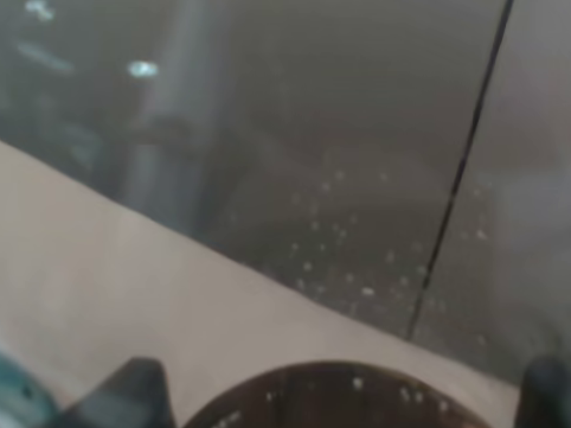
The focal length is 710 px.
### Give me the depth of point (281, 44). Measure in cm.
42.4 centimetres, roughly.

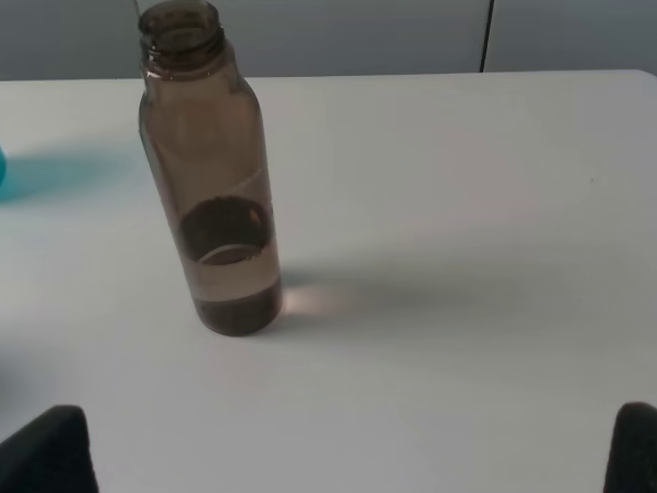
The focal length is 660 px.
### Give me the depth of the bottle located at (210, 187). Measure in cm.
36.6 centimetres, roughly.

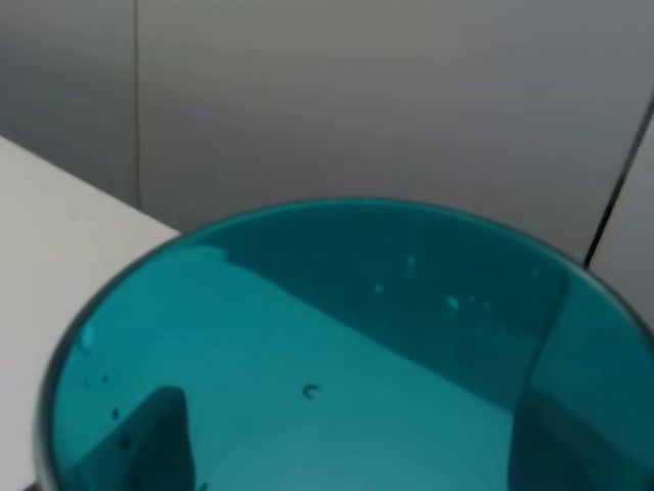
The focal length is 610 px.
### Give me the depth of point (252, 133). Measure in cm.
49.5 centimetres, roughly.

